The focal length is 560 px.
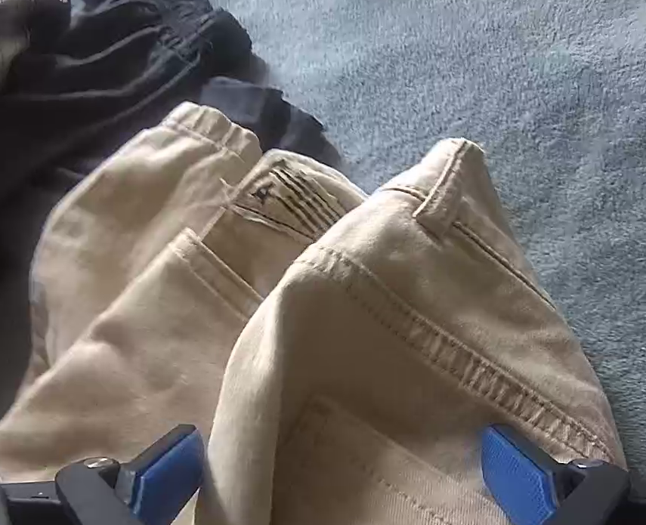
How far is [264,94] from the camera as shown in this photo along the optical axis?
287 mm

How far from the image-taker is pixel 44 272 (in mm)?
236

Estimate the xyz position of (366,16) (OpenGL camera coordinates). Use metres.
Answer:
(0.026, 0.156, -0.331)

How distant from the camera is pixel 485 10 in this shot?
306mm

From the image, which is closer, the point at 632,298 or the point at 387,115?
the point at 632,298

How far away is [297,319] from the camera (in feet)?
0.42

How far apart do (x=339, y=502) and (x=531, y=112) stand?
0.700 ft

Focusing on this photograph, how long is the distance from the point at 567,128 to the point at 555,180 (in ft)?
0.10

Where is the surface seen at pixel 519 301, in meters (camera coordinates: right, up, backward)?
(0.052, -0.010, -0.144)

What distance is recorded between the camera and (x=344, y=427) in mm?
131

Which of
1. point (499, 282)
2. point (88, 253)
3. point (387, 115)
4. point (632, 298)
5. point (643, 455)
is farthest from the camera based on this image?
point (387, 115)

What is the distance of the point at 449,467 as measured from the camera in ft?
0.42

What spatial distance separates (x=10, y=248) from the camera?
11.17 inches

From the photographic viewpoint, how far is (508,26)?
29.5 centimetres

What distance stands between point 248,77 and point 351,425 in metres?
0.26

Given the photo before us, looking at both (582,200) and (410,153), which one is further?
(410,153)

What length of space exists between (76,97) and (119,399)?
0.20 m

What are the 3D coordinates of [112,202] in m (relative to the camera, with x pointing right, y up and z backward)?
(-0.097, 0.029, -0.246)

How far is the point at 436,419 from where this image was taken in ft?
0.43

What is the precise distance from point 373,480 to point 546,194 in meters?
0.16

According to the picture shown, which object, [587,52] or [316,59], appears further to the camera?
[316,59]

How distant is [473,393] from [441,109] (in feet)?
0.60

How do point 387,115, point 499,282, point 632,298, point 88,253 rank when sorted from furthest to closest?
point 387,115, point 88,253, point 632,298, point 499,282
